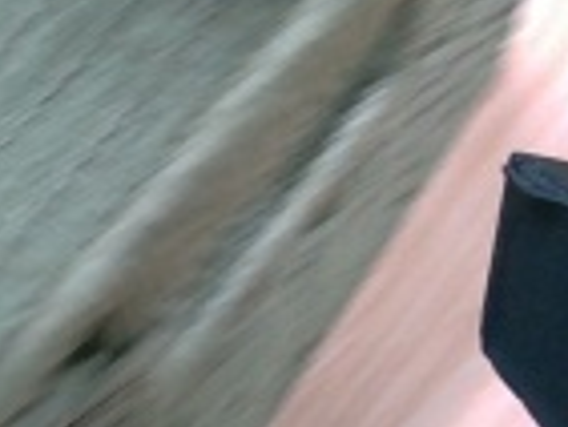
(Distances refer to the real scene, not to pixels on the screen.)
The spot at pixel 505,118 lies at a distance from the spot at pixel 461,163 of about 0.022 meters.
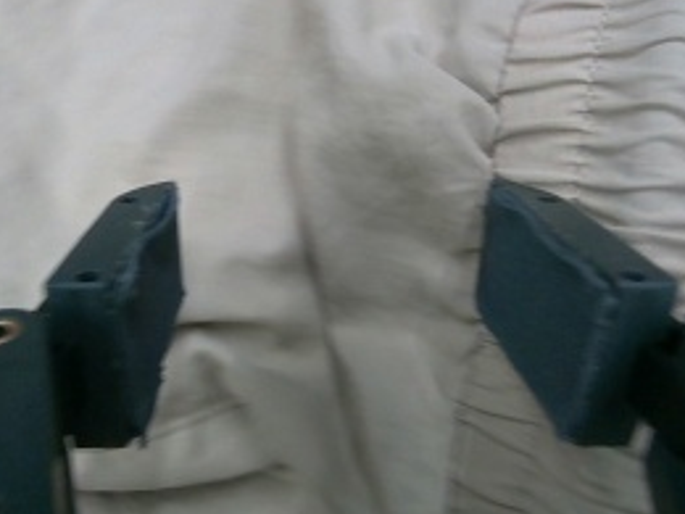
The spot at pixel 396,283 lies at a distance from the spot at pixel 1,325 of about 0.075 meters.
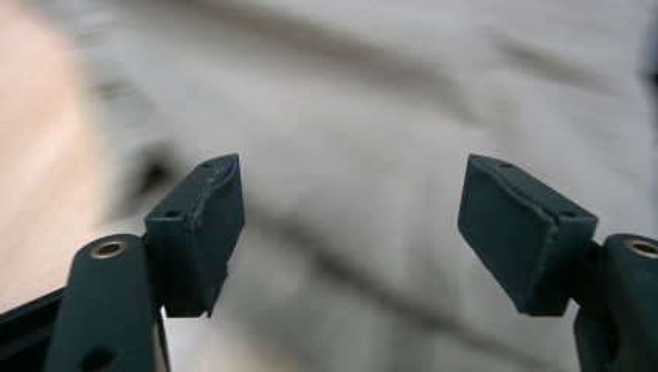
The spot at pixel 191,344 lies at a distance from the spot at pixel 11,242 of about 0.103 meters.
